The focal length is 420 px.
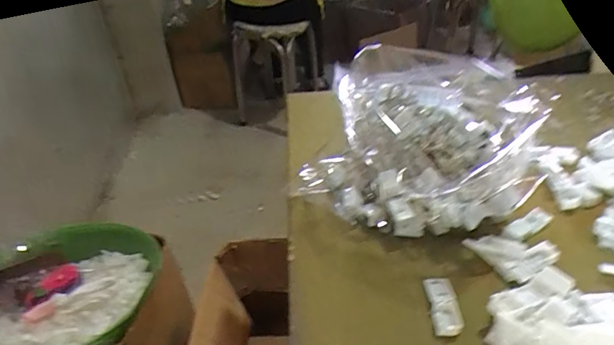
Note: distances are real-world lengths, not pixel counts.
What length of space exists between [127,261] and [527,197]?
901mm

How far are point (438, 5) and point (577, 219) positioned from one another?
7.196 feet

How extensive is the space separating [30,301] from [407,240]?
86.1 centimetres

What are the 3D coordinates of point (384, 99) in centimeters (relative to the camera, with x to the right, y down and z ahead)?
(9.1, -8.6, 49.3)

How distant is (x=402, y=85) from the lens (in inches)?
20.24

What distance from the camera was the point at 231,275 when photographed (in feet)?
3.278

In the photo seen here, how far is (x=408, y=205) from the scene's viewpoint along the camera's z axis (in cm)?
41.4

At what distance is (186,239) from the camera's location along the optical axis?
1.543 meters

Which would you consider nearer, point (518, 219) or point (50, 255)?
point (518, 219)

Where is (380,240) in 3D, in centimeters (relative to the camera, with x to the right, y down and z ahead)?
(7.4, 6.9, 42.7)

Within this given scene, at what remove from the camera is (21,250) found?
97.8cm

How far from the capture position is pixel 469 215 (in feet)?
1.344

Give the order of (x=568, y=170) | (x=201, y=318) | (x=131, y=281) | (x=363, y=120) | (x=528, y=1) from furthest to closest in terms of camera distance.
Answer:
1. (x=528, y=1)
2. (x=131, y=281)
3. (x=201, y=318)
4. (x=568, y=170)
5. (x=363, y=120)

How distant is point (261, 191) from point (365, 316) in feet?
4.044

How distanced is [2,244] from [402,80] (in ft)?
3.158

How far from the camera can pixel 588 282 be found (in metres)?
0.376

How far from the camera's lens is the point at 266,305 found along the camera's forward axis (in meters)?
1.066

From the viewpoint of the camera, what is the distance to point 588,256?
40.2 centimetres

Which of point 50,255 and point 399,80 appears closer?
point 399,80

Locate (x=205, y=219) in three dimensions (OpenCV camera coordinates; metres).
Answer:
(-0.379, 0.177, 1.563)

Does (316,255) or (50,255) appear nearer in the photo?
(316,255)

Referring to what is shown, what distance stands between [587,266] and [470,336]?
0.149m

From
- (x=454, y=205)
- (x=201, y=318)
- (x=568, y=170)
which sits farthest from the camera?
(x=201, y=318)
